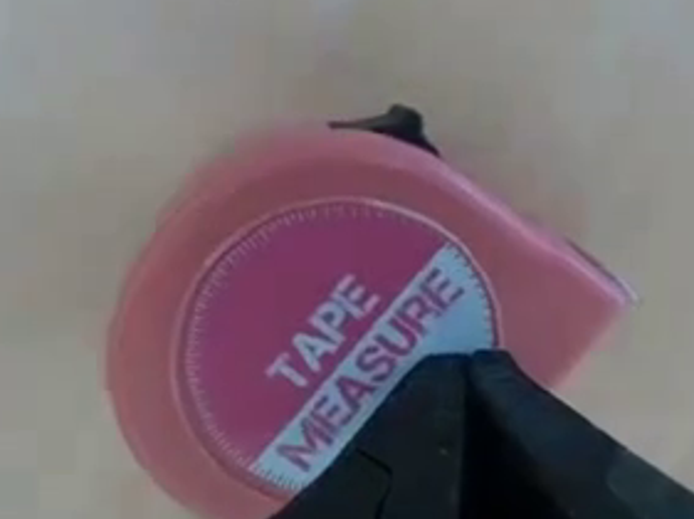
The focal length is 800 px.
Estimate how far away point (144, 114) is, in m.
0.11
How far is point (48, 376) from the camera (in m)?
0.12
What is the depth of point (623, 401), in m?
0.13
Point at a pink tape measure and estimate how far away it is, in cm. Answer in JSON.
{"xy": [302, 302], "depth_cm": 10.2}
